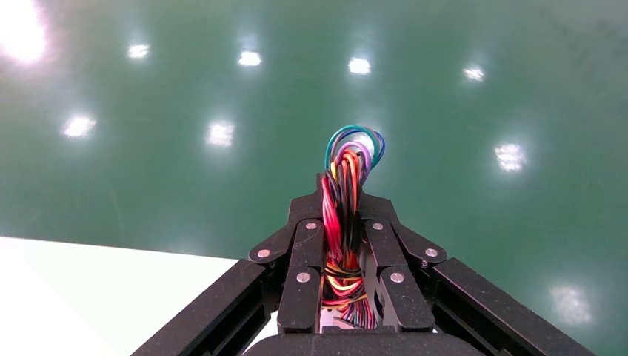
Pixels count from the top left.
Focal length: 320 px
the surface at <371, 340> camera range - 0.067 metres
